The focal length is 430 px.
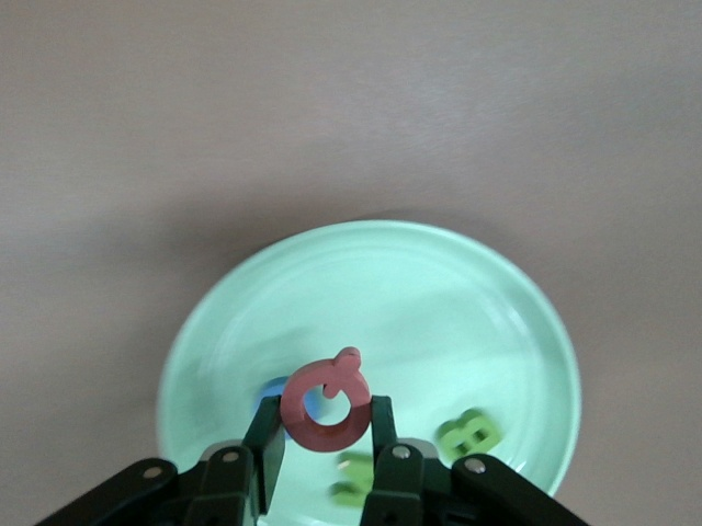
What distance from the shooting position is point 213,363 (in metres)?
0.208

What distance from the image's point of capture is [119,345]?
213mm

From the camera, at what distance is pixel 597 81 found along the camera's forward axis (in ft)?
0.649

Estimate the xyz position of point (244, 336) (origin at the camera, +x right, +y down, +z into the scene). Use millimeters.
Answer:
(-54, 36, 210)

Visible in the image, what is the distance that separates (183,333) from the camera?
185mm

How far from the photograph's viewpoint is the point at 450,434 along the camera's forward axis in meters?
0.222

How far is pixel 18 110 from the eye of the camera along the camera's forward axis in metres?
0.189

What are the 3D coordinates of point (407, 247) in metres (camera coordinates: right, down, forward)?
(0.025, -0.008, 0.199)

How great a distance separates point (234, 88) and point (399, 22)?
0.263ft

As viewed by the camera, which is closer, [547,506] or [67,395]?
[547,506]

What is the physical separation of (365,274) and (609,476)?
0.187 meters

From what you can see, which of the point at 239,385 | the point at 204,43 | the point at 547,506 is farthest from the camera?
the point at 239,385

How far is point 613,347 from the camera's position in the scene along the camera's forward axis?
226mm

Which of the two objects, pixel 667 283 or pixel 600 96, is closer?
pixel 600 96

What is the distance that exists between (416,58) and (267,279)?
0.122 metres

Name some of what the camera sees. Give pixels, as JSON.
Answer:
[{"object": "red ring-shaped letter", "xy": [324, 403]}]

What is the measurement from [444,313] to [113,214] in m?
0.167

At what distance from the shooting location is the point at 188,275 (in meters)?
0.208
